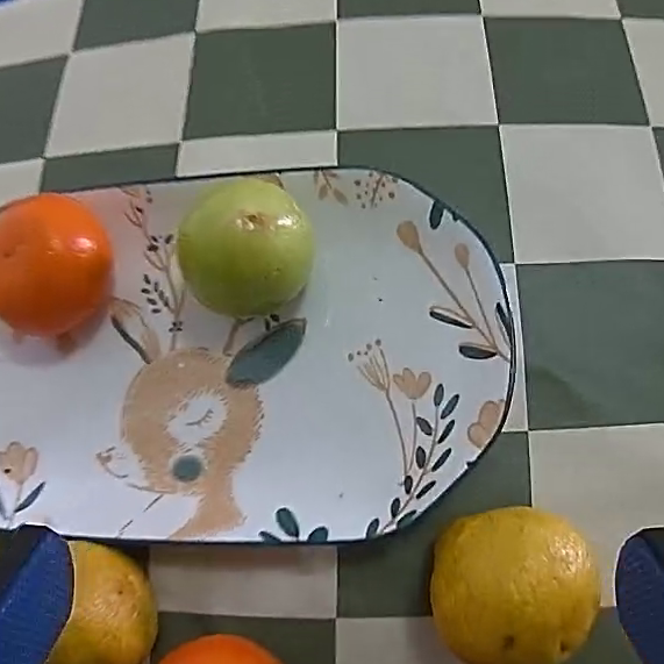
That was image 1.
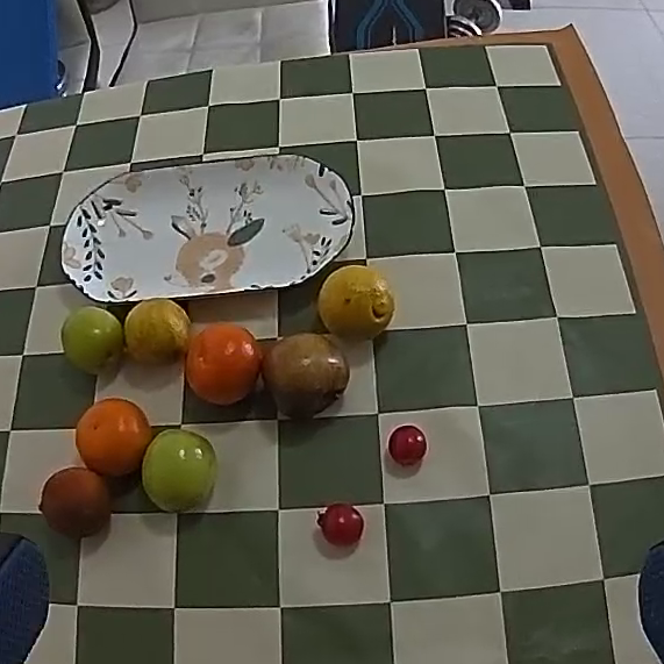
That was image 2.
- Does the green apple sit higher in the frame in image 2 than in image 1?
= no
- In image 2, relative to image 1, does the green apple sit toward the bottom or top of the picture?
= bottom
